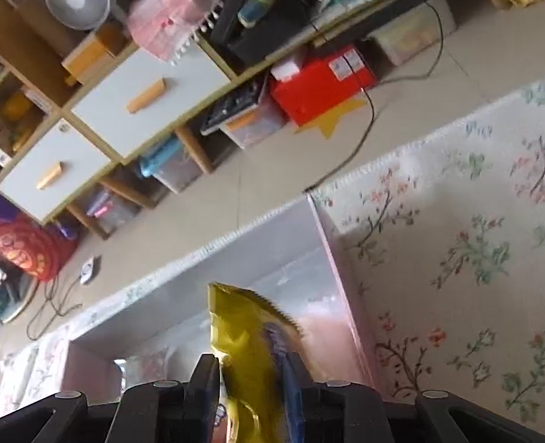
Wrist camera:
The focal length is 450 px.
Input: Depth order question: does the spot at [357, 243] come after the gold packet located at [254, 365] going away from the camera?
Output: yes
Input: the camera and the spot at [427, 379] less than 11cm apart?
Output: no
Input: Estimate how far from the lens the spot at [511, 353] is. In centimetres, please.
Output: 18.7cm
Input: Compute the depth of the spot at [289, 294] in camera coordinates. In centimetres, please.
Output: 29.7cm
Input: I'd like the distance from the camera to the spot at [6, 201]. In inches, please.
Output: 47.4in
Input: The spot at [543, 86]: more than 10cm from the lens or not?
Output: yes
